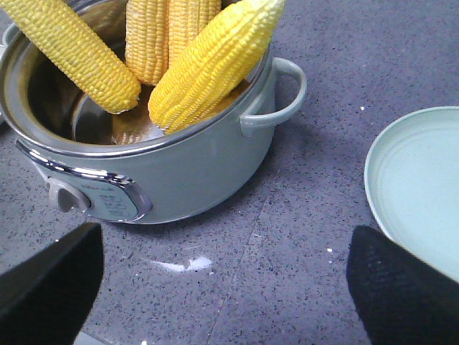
The gripper needs to line up with the pot; what side-to-side move does that take (inches)?
left by 1.7 inches
After a 11 inches push forward along its pointing axis, is the end effector still shy of the pot? Return a boolean.
false
